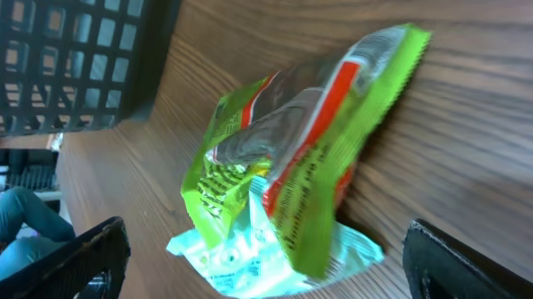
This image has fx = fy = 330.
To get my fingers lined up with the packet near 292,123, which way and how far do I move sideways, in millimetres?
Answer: right: 13mm
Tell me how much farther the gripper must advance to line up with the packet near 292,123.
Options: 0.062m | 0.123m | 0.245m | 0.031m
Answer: 0.062m
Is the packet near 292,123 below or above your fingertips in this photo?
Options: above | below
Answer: above
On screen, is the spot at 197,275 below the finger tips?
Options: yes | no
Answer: yes
